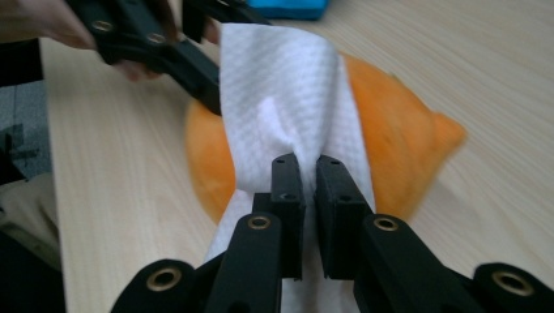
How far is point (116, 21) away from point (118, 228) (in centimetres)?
12.8

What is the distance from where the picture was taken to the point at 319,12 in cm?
31.0

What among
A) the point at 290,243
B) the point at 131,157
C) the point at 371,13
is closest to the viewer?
the point at 290,243

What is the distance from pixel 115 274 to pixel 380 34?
0.321 metres

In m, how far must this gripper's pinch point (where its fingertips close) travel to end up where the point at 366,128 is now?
0.038

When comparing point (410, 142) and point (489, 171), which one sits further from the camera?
point (489, 171)

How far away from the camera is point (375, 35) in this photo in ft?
0.989

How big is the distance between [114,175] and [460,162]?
0.256m

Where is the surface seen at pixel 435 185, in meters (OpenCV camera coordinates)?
(0.109, 0.019, 0.193)

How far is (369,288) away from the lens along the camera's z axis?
0.220ft

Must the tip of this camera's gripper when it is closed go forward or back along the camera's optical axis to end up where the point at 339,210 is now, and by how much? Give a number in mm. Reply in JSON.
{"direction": "back", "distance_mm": 39}

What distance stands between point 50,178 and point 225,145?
12.14 inches

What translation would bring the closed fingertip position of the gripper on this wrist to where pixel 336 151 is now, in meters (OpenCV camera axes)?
(0.016, -0.011, 0.003)

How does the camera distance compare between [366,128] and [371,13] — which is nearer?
[366,128]

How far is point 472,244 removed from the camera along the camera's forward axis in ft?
0.551

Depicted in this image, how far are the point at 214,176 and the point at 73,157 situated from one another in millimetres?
167

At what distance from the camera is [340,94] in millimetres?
122

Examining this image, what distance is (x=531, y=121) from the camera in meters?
0.221

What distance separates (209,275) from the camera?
6.3 cm

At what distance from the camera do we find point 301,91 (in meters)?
0.113

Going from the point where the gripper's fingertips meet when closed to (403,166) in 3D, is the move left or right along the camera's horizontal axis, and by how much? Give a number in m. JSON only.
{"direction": "right", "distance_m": 0.045}

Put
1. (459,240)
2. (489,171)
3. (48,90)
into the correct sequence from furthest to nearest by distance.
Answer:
(48,90) > (489,171) > (459,240)

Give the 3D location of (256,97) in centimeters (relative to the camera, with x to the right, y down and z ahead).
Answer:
(-0.8, -2.6, 12.0)

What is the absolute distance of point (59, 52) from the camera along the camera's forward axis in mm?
319

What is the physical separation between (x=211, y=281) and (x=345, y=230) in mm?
36

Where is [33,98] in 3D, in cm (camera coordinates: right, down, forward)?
(-119.9, -29.3, 139.0)

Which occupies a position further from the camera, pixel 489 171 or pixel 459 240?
pixel 489 171
